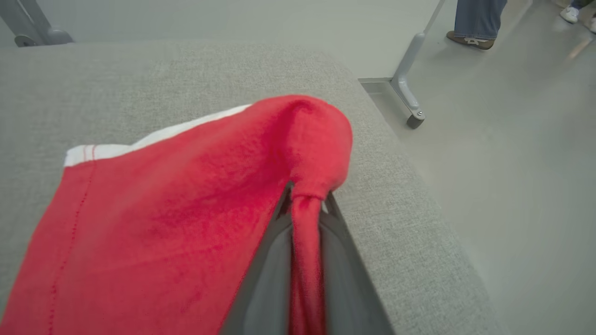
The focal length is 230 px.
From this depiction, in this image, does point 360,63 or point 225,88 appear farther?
point 360,63

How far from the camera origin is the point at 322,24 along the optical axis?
0.618 metres

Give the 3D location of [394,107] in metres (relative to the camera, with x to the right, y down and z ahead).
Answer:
(0.357, -0.222, 0.852)

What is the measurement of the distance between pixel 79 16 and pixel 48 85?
429 millimetres

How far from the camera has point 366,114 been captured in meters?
0.259

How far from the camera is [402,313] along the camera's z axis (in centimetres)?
14.3

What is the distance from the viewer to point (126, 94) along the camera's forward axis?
0.665 feet

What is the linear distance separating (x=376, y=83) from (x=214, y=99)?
842mm

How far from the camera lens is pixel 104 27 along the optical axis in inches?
19.00

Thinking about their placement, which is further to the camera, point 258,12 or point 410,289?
point 258,12

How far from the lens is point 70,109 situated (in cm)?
18.1

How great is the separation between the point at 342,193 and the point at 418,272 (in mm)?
76

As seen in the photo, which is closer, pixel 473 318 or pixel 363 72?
pixel 473 318

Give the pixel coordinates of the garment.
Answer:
(186, 209)

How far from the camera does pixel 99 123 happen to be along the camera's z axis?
0.178 metres

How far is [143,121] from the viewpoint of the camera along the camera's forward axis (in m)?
0.187

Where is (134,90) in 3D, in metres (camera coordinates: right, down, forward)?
(-0.151, -0.071, 0.207)

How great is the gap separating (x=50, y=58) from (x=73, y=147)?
0.467ft

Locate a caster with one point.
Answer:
(415, 122)
